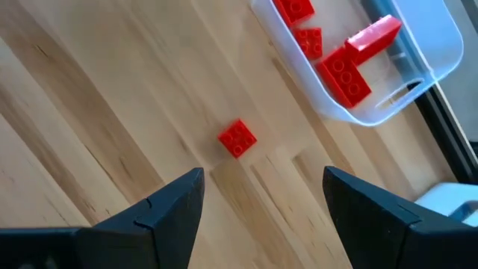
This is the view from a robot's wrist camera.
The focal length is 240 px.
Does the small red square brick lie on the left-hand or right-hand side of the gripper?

That's left.

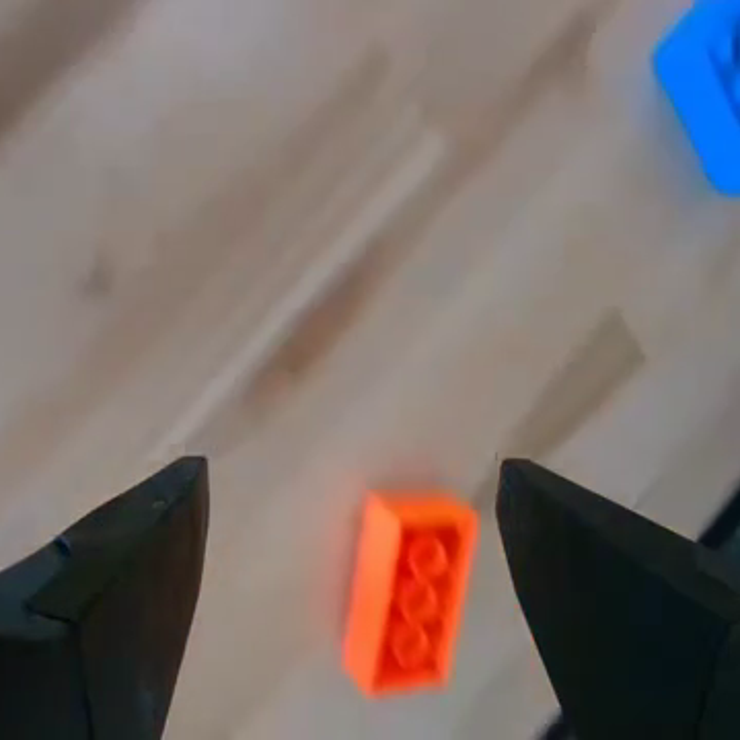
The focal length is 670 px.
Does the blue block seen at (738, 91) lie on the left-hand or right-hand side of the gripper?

That's right.

